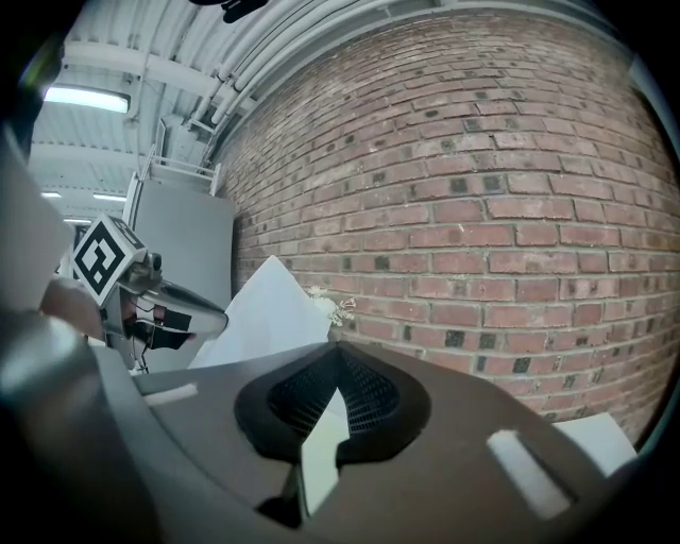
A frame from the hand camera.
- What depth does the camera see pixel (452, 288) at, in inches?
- 12.1 in
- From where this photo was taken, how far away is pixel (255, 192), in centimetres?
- 75.9 cm
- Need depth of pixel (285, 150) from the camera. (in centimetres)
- 63.2 cm
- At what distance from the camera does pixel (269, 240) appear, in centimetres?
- 66.6 cm
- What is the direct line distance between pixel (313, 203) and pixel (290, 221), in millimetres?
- 127 mm
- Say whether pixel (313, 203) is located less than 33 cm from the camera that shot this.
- No
